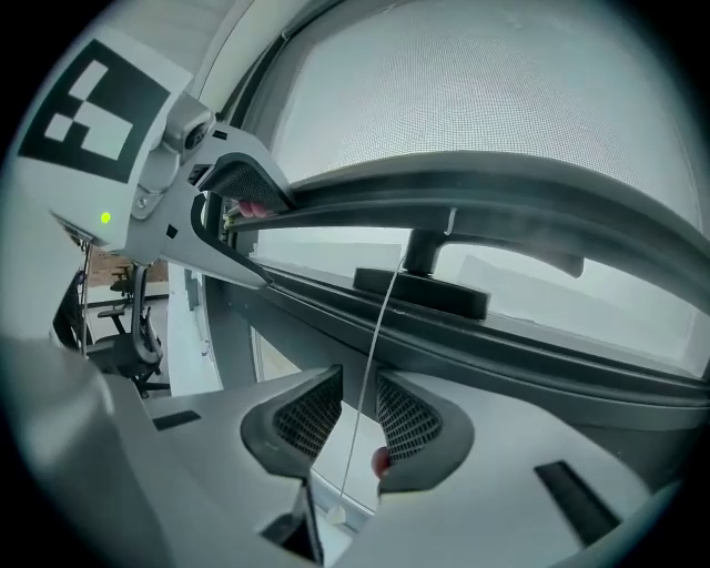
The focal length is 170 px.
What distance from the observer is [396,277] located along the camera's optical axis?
135 mm

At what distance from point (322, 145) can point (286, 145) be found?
0.13m

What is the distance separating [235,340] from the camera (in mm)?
401

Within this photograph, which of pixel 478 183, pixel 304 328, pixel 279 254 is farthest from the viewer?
pixel 279 254

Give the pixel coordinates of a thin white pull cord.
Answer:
(375, 336)

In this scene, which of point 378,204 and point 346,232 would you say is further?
point 346,232

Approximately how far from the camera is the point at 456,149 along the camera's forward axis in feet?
0.41

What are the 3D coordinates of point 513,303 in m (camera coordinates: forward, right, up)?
(0.112, 0.132, -0.016)

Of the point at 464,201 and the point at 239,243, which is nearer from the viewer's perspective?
the point at 464,201

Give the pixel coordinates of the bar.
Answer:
(533,190)

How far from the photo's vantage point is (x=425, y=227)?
0.306 ft

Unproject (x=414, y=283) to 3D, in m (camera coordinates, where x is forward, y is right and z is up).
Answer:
(0.127, 0.044, 0.001)

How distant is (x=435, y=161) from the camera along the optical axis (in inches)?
3.03

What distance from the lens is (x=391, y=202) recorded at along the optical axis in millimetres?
95

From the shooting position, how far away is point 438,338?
97mm

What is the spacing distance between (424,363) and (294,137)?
0.42m

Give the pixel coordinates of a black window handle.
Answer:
[427, 283]

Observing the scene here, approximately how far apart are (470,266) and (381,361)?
0.11 meters

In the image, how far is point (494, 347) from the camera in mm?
79

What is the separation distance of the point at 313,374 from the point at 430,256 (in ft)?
0.39
